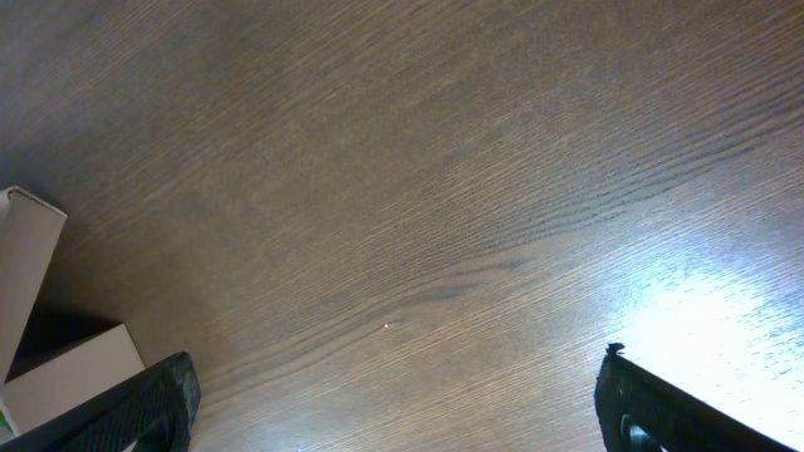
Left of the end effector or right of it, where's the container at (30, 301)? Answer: left
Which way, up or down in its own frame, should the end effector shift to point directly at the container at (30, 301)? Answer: down
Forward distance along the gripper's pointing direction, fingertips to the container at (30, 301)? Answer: 16.7 cm
